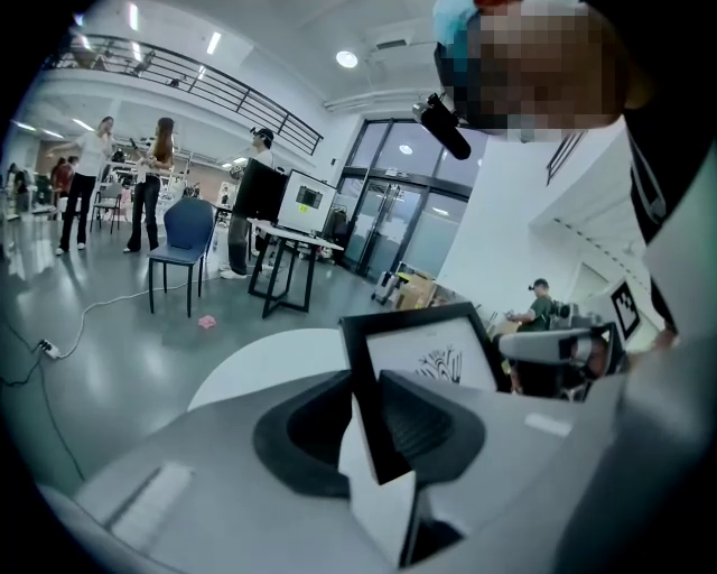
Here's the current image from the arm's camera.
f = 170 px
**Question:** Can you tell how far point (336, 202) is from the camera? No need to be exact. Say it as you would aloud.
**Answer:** fifteen feet

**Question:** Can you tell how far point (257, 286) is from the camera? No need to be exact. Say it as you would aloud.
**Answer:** six feet

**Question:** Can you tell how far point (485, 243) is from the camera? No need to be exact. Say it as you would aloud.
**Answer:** nine feet

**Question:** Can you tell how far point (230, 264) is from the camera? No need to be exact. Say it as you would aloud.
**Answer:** six feet

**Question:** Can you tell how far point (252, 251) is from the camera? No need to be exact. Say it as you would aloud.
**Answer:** nine feet

